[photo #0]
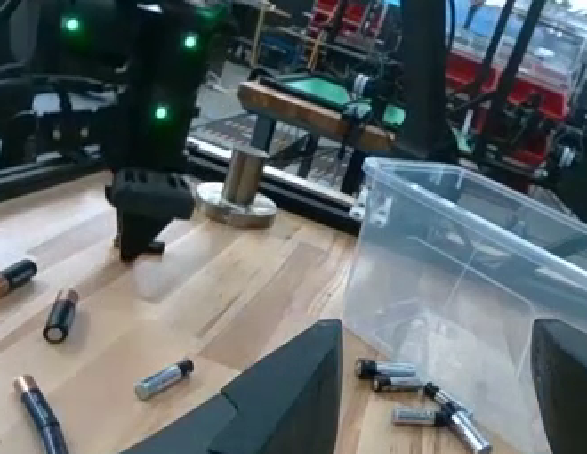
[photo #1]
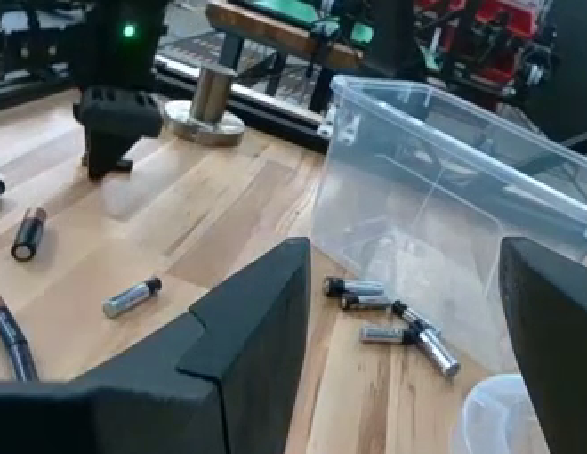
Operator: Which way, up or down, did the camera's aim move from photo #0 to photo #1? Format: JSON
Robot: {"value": "down"}
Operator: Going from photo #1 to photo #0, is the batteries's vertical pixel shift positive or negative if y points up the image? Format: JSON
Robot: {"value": "negative"}
